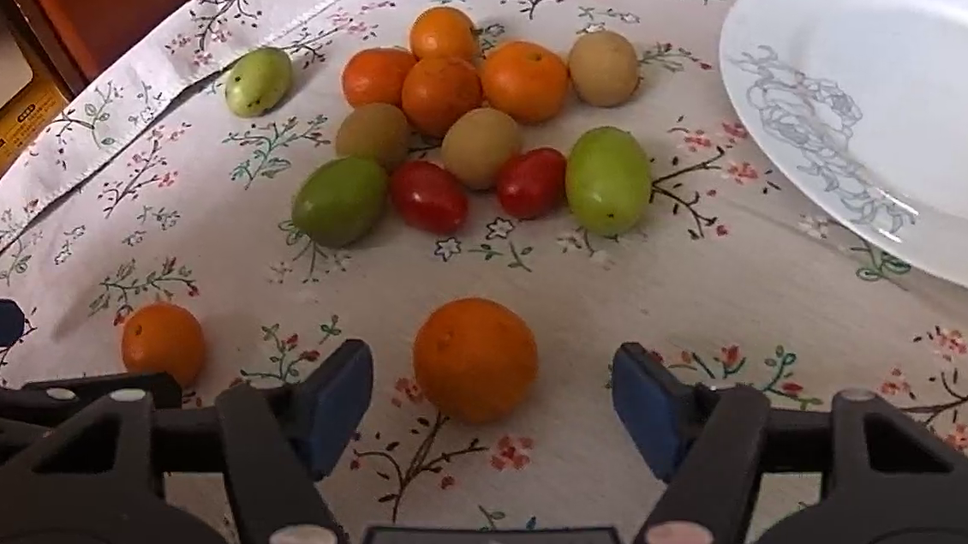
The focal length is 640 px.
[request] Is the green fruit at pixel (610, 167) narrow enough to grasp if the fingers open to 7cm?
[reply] yep
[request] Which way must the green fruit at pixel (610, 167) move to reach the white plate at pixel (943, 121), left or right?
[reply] right
